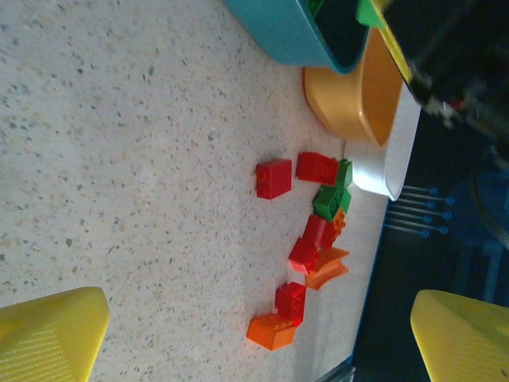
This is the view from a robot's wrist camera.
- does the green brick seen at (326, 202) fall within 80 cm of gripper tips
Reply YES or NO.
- YES
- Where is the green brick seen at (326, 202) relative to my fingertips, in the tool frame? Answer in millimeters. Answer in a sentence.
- The fingertips will meet the green brick seen at (326, 202) after a gripper-frame move of 83 mm to the right, 115 mm down and 270 mm forward.
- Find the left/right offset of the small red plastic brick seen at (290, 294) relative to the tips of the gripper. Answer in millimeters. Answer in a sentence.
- Relative to the jaws, the side-to-side position of the small red plastic brick seen at (290, 294) is 36 mm to the right.
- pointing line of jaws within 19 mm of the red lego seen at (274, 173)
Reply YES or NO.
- NO
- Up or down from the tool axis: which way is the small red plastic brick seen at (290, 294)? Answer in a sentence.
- In the gripper frame, pointing straight at the small red plastic brick seen at (290, 294) requires the gripper to move down.
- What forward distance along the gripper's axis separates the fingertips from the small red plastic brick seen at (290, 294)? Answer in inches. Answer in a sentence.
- The approach depth from the fingertips to the small red plastic brick seen at (290, 294) is about 7.4 in.
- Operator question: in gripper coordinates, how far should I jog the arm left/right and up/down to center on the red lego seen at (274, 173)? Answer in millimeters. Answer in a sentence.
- The in-plane displacement from the gripper axis to the red lego seen at (274, 173) amounts to 14 mm to the right and 41 mm down.
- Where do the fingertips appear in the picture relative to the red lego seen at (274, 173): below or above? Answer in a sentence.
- In the picture, the fingertips are below the red lego seen at (274, 173).
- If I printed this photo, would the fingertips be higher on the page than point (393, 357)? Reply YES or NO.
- YES.
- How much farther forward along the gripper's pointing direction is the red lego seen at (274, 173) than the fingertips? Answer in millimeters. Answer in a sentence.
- The fingertips would draw level with the red lego seen at (274, 173) after a forward move of 191 mm.
